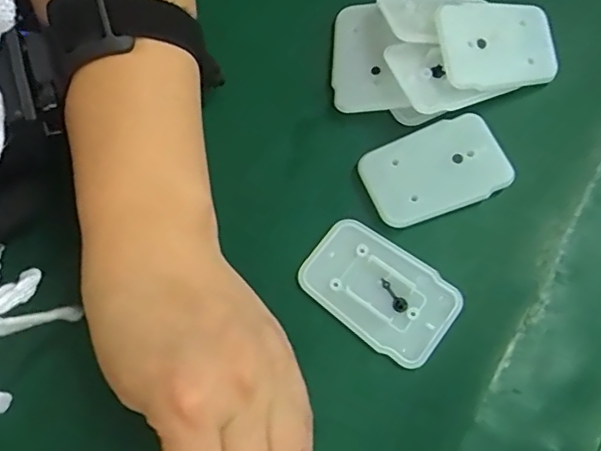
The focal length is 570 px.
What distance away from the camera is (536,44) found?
11.16 inches

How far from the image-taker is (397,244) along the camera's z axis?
10.56 inches

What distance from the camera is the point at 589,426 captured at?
0.778ft

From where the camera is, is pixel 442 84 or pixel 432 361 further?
pixel 442 84

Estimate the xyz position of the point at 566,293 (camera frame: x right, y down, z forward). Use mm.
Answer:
(120, 31, 257)

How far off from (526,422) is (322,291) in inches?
4.03

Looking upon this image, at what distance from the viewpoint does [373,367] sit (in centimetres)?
25.2

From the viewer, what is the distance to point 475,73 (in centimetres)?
27.6

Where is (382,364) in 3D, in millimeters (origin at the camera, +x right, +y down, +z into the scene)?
(36, 61, 252)

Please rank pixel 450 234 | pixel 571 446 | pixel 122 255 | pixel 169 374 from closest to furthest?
1. pixel 169 374
2. pixel 122 255
3. pixel 571 446
4. pixel 450 234

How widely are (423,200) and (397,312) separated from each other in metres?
0.055

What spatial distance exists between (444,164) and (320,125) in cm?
6.6

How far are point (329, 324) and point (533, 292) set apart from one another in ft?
0.304

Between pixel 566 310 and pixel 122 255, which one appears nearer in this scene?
pixel 122 255

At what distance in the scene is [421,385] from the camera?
0.247 metres

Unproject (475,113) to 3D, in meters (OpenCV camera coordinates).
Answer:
(0.086, -0.056, 0.282)

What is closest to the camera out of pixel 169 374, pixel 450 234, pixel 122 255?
pixel 169 374

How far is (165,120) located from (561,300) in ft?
0.626

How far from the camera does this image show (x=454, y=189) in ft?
0.889

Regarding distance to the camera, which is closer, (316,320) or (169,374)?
(169,374)

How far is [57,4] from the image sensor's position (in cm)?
23.9

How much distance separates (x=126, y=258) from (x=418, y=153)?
5.75 inches

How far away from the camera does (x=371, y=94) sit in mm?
289
